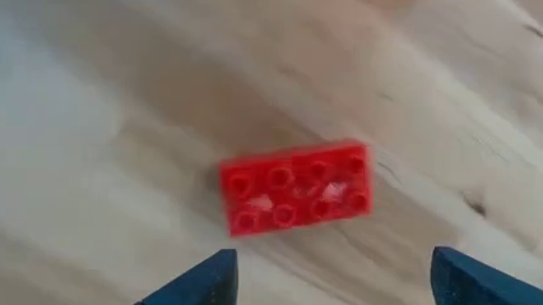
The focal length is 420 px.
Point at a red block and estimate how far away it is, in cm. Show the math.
Position in the image: (295, 186)
Edge pixels: (222, 199), (373, 175)
Size in pixels = sqrt((373 - 222)**2 + (199 - 175)**2) = 153 px
Physical size ~ 6.7 cm
Distance from the camera = focal length * physical size / size in pixels = 420 * 6.7 / 153 = 18.4 cm
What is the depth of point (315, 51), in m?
0.189
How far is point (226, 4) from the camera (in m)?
0.178
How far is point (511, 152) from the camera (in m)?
0.219
